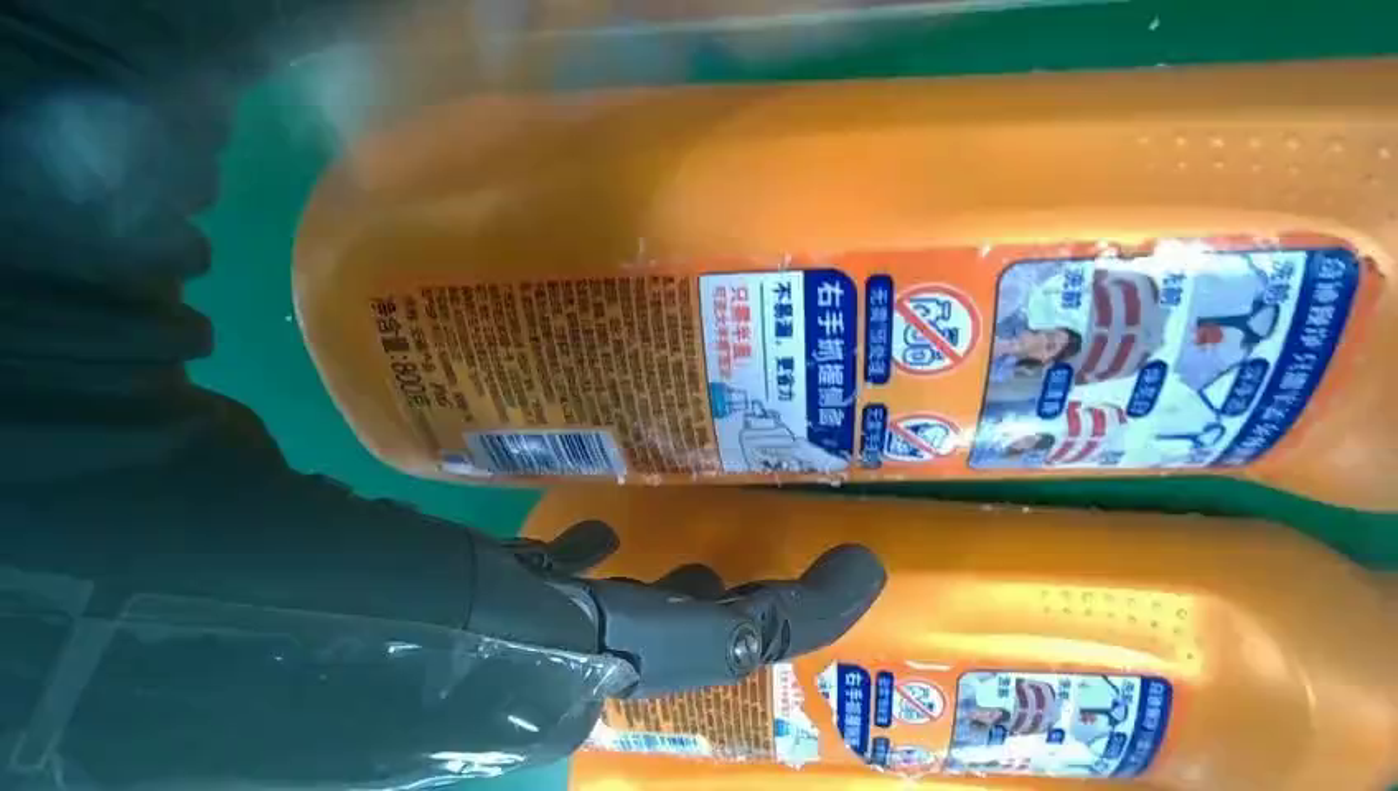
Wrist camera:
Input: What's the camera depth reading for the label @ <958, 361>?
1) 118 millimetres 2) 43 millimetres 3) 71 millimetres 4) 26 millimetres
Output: 1
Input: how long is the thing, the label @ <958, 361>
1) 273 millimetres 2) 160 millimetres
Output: 2
